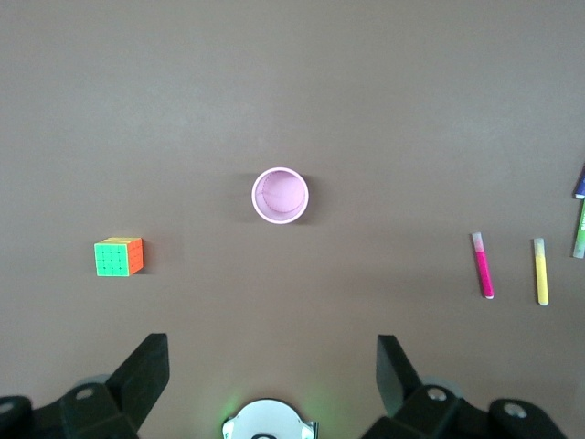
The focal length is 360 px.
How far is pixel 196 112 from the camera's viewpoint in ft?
2.093

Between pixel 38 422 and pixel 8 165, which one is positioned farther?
pixel 8 165

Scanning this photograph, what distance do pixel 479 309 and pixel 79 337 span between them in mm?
800

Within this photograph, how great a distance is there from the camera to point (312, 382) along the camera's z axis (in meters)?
0.716

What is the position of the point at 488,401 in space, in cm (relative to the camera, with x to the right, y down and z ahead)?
(39.3, 36.1, 71.3)

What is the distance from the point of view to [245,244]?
67.4 centimetres

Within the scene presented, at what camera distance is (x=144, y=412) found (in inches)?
5.02

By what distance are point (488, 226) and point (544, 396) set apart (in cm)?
37.5

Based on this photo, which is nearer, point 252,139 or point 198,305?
point 252,139

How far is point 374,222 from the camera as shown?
0.661 meters

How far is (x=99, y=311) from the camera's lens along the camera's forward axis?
70.4cm

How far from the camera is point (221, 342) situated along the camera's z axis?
70.8 centimetres

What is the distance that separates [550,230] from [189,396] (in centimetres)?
78.0

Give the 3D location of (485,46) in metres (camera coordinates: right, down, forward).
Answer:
(0.330, -0.307, 0.607)

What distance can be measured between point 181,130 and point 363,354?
0.554 meters

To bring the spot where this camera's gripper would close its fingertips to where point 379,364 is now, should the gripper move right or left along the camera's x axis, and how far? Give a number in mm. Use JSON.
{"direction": "right", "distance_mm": 45}

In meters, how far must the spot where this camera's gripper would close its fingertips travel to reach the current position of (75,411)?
0.085

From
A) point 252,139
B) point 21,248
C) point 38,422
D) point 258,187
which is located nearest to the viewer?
point 38,422

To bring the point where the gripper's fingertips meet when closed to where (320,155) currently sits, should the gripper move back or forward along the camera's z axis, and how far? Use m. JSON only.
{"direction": "forward", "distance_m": 0.480}

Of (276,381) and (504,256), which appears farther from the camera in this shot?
(276,381)

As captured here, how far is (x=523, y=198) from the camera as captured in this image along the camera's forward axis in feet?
2.124

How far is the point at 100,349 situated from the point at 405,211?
2.189 feet

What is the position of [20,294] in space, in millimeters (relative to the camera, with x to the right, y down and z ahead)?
(-549, 141, 702)

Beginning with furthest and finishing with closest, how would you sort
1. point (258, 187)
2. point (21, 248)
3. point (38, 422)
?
point (21, 248) > point (258, 187) > point (38, 422)

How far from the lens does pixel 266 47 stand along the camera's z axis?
61.7 cm

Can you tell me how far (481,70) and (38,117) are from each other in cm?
80.1

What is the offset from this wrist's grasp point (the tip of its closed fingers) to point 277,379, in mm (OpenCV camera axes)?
(-25, 254, 553)
